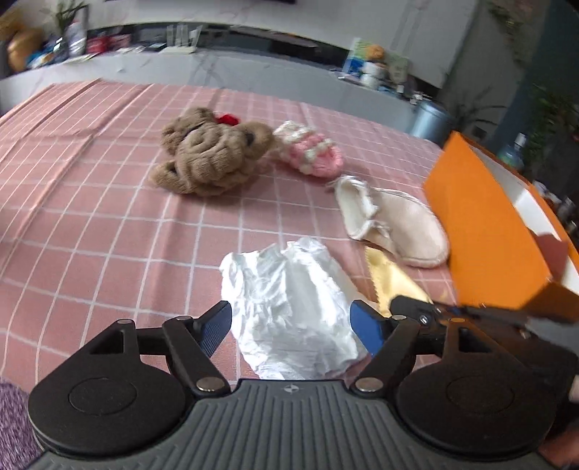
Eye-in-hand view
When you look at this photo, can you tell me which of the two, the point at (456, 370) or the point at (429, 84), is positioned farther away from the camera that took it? The point at (429, 84) is deeper.
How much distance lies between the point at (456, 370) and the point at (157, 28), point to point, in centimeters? Roughly 197.7 centimeters in a straight line.
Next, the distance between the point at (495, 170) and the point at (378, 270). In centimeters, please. Around 34.7 centimeters, point to point.
